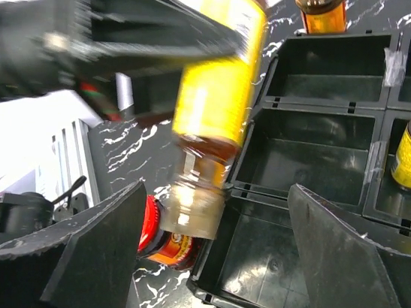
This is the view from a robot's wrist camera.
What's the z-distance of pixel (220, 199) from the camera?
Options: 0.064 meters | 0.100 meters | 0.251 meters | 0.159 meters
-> 0.159 meters
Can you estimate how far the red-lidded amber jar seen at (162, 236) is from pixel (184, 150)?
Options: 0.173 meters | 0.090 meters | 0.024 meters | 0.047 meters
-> 0.173 meters
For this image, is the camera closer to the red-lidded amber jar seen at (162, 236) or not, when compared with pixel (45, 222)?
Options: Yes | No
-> Yes
